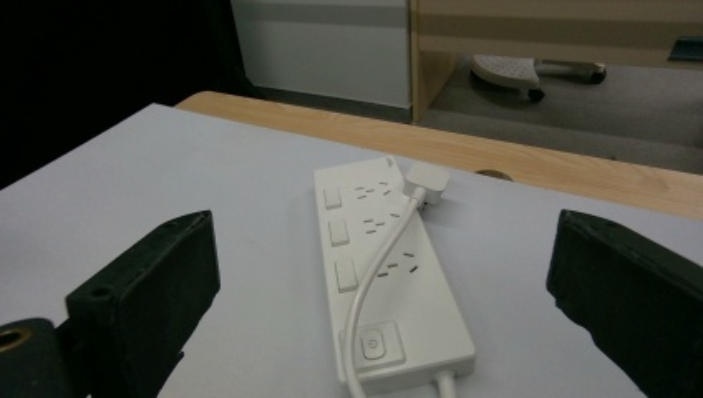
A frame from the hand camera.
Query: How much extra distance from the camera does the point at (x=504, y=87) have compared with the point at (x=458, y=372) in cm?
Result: 156
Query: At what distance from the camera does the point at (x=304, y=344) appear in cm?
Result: 26
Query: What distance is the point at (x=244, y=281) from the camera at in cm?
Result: 31
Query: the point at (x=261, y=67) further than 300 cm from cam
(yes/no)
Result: No.
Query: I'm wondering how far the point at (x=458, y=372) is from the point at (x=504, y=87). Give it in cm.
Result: 183
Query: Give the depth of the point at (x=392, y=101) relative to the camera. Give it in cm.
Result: 163
